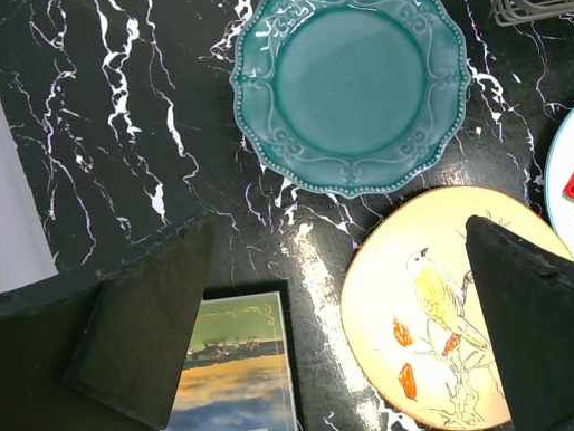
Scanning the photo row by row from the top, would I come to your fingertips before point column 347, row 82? No
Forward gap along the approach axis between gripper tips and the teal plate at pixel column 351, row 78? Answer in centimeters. About 23.2 cm
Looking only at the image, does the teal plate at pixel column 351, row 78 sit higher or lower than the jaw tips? Higher
